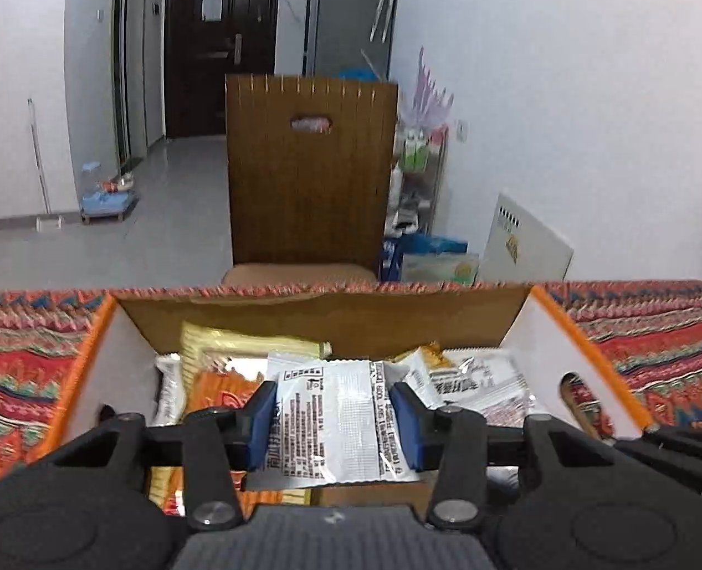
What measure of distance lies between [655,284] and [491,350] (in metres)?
0.40

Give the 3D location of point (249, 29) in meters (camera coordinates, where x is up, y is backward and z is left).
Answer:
(2.638, -3.600, 1.025)

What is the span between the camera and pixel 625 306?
44.4 centimetres

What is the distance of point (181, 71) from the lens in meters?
3.65

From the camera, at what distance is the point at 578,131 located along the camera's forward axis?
3.039 ft

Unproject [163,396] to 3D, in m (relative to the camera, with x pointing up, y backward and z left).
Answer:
(-0.077, -0.257, 0.129)

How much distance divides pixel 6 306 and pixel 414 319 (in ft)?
1.37

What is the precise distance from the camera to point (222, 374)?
245 millimetres

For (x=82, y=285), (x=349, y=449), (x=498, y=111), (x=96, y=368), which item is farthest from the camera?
(x=82, y=285)

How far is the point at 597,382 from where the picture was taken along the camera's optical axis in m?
0.24

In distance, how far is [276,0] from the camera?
3.48 metres

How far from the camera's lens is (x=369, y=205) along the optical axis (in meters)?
0.98

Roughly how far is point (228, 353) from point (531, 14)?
1.35 metres

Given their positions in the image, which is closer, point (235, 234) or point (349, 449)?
point (349, 449)

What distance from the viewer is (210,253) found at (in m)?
1.99

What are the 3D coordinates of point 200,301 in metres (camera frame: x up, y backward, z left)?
(-0.011, -0.270, 0.102)

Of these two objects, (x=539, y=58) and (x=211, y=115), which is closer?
(x=539, y=58)

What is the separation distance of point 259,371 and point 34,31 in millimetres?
2591

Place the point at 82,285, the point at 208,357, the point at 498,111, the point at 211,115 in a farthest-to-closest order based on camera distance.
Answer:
the point at 211,115, the point at 82,285, the point at 498,111, the point at 208,357

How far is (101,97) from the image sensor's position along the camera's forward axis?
2.32 meters

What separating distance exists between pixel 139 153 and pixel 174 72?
1.10m

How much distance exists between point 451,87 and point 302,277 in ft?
4.07

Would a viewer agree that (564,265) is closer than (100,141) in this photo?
Yes
